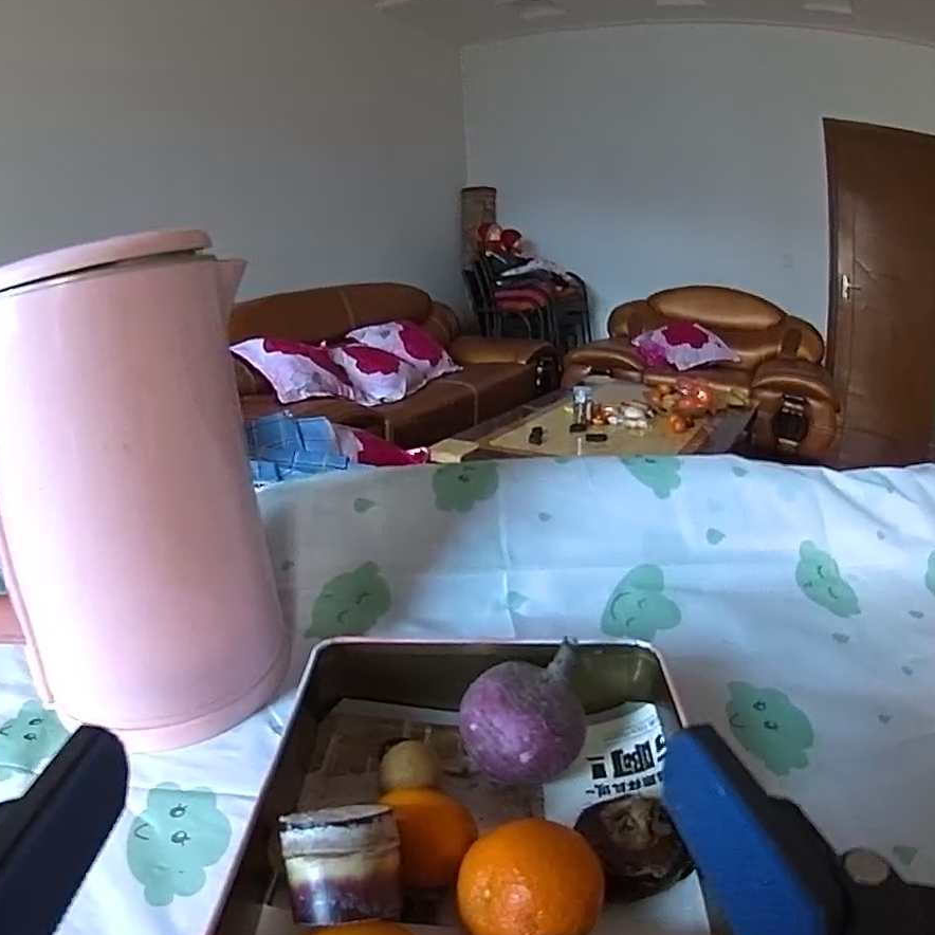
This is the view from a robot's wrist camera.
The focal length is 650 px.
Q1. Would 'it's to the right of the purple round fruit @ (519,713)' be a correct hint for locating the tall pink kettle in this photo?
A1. no

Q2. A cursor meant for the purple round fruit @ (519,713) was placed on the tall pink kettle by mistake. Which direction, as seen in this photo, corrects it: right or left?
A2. right

